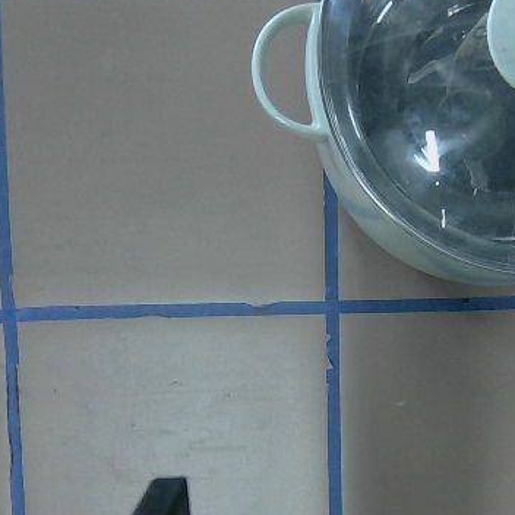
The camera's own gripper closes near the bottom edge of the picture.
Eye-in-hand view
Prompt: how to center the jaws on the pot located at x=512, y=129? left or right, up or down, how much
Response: right 8.1 cm, up 10.2 cm

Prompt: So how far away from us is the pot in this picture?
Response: approximately 39.9 cm

